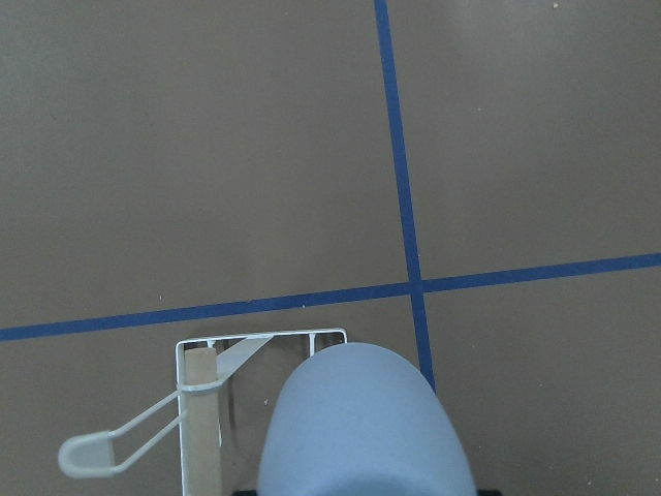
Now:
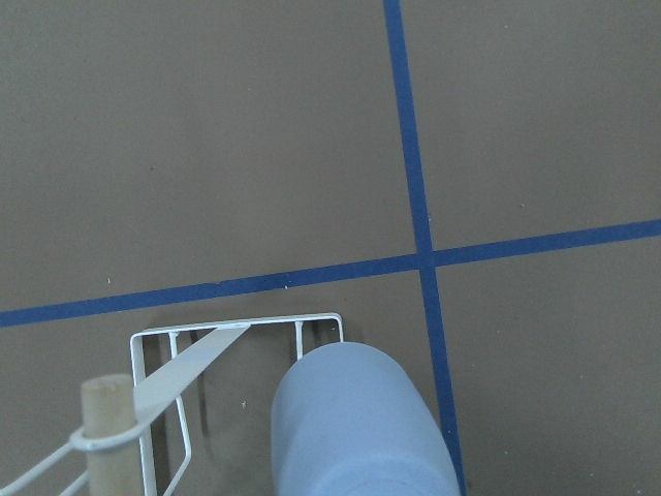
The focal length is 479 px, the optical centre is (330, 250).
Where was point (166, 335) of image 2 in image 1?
[205, 343]
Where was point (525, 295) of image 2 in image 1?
[494, 317]
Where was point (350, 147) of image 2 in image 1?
[357, 196]
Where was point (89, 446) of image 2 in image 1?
[190, 389]
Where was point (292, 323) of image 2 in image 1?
[307, 335]
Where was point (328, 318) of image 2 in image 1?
[336, 332]
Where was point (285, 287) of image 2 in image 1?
[301, 307]
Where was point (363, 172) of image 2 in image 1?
[366, 216]
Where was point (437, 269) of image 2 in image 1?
[425, 294]
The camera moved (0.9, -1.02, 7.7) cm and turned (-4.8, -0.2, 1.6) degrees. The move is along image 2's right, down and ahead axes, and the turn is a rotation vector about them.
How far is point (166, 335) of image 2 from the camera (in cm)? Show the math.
Match in image 1: (205, 343)
Lens distortion: small
With the camera's turn undone = (205, 343) rotated by (4.8, 0.2, -1.6) degrees = (210, 305)
Disparity in x = 210 - 166 = 44 px
Pixels from centre = 210 - 330 = -120 px
Depth = (focal length * move right - pixels from centre * move ahead) / disparity = (479 * 0.9 - (-120) * 7.7) / 44 = (431.1 - (-924)) / 44 = 1355.1 / 44 = 30.8 cm
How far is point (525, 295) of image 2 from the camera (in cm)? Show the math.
Match in image 1: (494, 317)
Lens distortion: small
With the camera's turn undone = (494, 317) rotated by (4.8, 0.2, -1.6) degrees = (496, 272)
Disparity in x = 496 - 525 = -29 px
Pixels from centre = 496 - 330 = 166 px
Depth = (focal length * move right - pixels from centre * move ahead) / disparity = (479 * 0.9 - 166 * 7.7) / (-29) = (431.1 - 1278.2) / (-29) = -847.1 / (-29) = 29.2 cm
